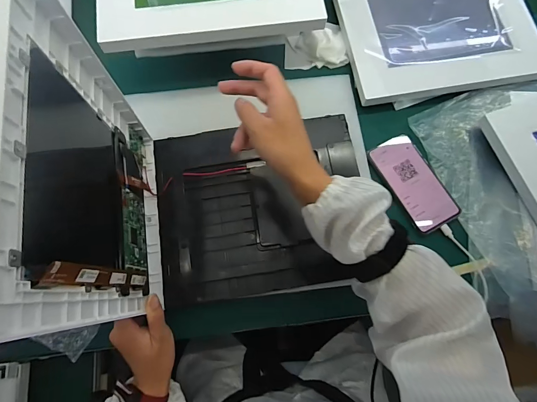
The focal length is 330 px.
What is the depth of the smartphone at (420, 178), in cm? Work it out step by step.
Edge pixels: (385, 141), (445, 224)
Actual size across the view ~ 15.1 cm
Apparent size = sqrt((445 - 385)**2 + (224 - 141)**2) = 102 px
Distance = focal length * actual size / apparent size = 330 * 15.1 / 102 = 48.9 cm
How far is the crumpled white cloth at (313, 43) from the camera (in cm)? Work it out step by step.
Edge pixels: (284, 47), (346, 47)
Actual size across the view ~ 10.0 cm
Apparent size = 346 - 284 = 62 px
Distance = focal length * actual size / apparent size = 330 * 10.0 / 62 = 53.2 cm
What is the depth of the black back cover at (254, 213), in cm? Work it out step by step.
Edge pixels: (157, 200), (358, 174)
Actual size across the view ~ 28.7 cm
Apparent size = sqrt((358 - 157)**2 + (200 - 174)**2) = 203 px
Distance = focal length * actual size / apparent size = 330 * 28.7 / 203 = 46.7 cm
